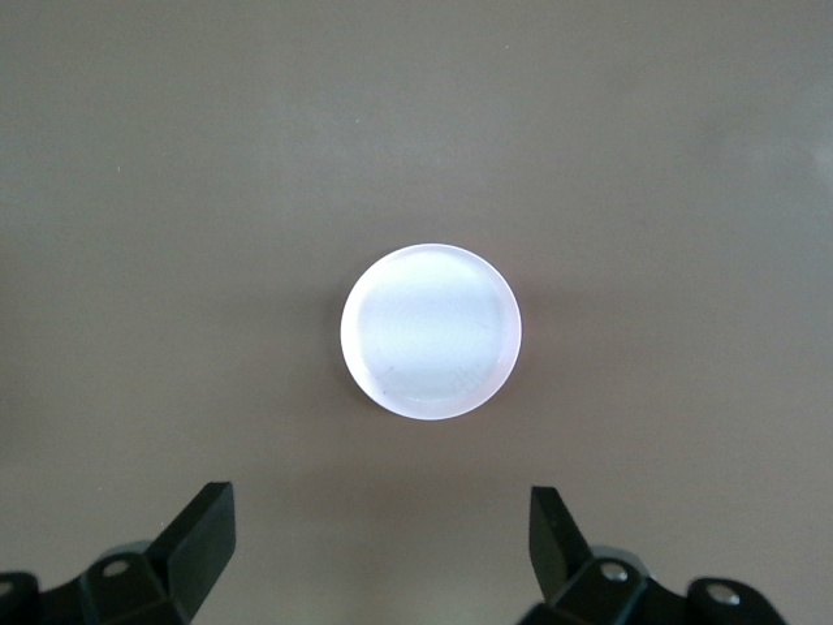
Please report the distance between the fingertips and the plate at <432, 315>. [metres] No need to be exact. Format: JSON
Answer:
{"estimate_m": 0.37}
